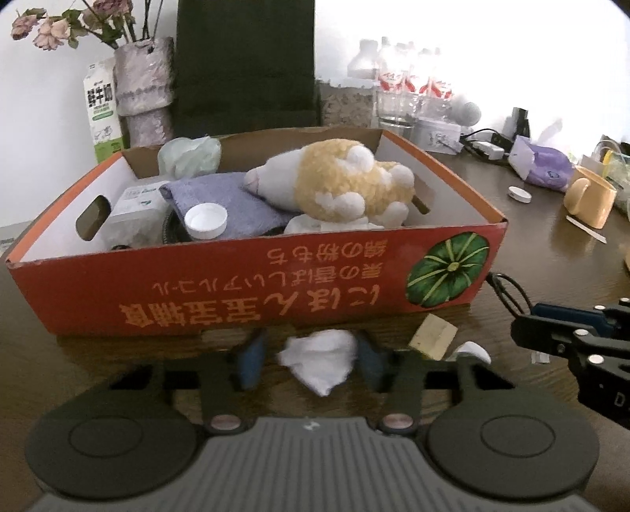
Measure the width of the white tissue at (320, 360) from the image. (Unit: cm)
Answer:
3.1 cm
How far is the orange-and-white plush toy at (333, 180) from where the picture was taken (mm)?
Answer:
183 mm
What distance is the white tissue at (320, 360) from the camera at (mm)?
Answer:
143 mm
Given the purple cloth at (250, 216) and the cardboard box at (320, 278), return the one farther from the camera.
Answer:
the purple cloth
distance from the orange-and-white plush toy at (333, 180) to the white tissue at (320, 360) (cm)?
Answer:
11.0 cm
